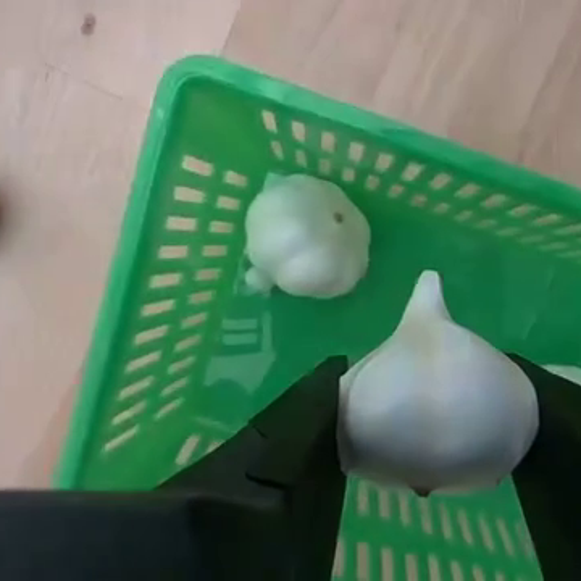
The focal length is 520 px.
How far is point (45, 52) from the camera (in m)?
0.15
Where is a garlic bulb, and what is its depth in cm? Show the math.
Pixel: (439, 402)
Edge pixels: (368, 354), (514, 466)
Size in pixels = √((514 − 368)² + (466 − 354)²) = 184 px
True size ≈ 2.8 cm
Depth = focal length × true size / size in pixels = 520 × 2.8 / 184 = 7.9 cm
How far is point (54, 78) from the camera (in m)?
0.15
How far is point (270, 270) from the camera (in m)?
0.14
